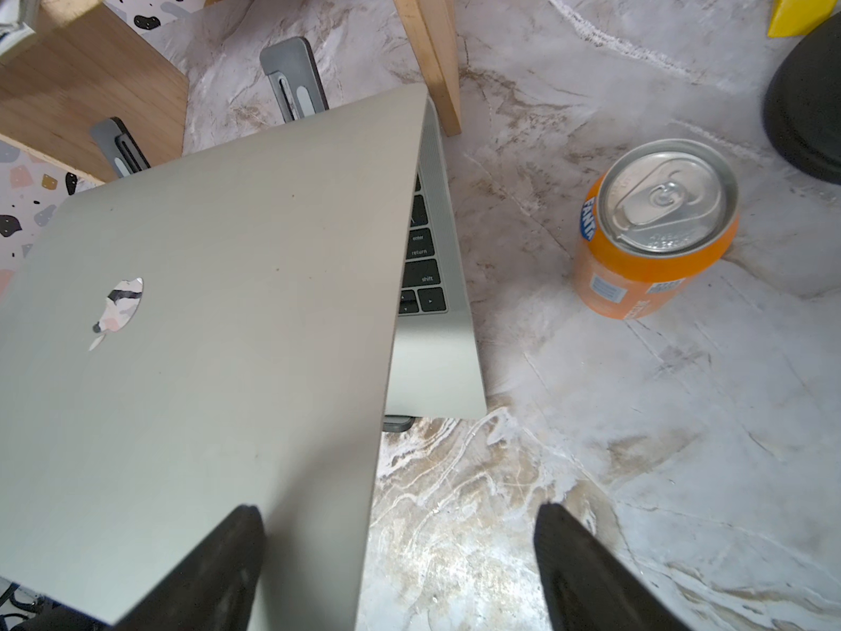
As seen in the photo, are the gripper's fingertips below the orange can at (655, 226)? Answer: Yes
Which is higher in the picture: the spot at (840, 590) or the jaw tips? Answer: The jaw tips
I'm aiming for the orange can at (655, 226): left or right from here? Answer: Right
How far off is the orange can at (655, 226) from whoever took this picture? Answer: 164 mm
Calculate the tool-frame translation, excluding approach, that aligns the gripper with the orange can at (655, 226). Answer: Right 115 mm, then up 49 mm
